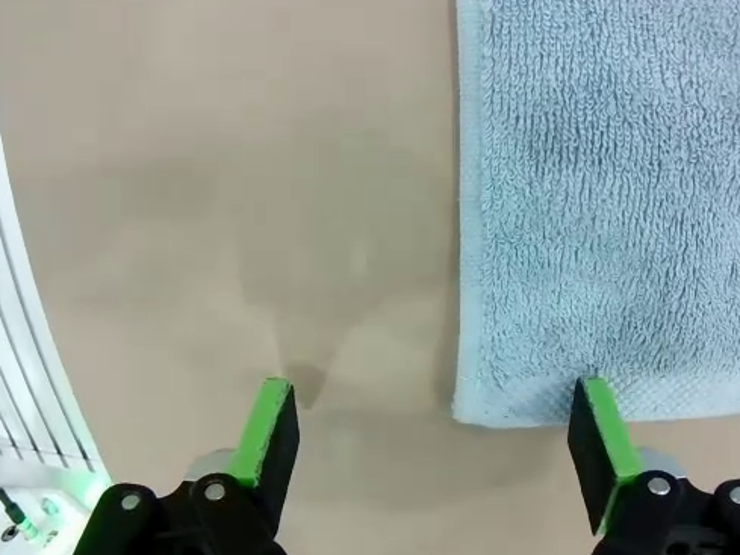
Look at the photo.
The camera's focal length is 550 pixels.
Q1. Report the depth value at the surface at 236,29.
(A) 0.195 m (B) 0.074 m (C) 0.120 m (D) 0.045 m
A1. C

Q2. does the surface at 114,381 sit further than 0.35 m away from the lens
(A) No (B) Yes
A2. A

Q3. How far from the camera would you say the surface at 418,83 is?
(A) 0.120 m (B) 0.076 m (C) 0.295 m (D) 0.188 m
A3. A

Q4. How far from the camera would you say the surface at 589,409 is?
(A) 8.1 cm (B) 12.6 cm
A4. B

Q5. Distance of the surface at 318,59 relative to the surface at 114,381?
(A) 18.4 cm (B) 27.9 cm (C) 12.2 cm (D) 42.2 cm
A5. C

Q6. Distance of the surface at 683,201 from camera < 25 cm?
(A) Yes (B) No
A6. A

